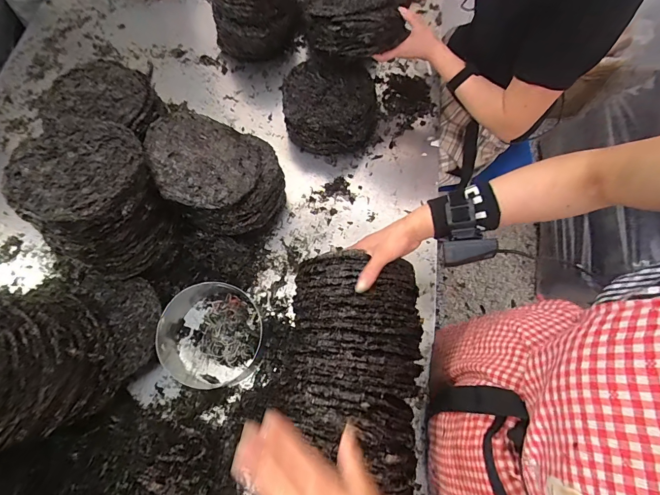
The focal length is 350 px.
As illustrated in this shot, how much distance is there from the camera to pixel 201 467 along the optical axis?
23.01 inches

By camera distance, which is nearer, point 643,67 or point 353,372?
point 353,372

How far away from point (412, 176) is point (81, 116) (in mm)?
696

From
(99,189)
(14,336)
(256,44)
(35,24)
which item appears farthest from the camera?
(35,24)

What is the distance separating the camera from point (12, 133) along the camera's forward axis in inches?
33.33

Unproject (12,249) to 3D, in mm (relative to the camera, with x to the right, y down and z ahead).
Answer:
(-710, 5, 743)

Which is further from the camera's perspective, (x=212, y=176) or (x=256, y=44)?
(x=256, y=44)

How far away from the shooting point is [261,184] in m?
0.65

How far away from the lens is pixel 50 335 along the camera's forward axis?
0.46m

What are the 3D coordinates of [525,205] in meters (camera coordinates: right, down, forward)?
(0.242, -0.052, 0.450)

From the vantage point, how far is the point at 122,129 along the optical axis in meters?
0.56

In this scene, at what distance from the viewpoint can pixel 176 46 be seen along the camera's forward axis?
96.0 cm

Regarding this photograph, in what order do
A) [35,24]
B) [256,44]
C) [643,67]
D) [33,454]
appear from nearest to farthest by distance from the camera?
[33,454] → [256,44] → [35,24] → [643,67]

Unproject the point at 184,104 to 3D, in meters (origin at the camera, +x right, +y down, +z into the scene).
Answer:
(-0.376, -0.369, 0.881)

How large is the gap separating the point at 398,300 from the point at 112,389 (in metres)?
0.52

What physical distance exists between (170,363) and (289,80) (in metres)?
0.65

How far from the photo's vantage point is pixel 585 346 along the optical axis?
0.798 ft

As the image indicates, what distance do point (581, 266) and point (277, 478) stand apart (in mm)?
1341

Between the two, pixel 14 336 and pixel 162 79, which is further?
pixel 162 79

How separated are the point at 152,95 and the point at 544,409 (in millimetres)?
784

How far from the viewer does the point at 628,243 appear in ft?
3.90

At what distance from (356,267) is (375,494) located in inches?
10.81

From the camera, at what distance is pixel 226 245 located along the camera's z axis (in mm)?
712
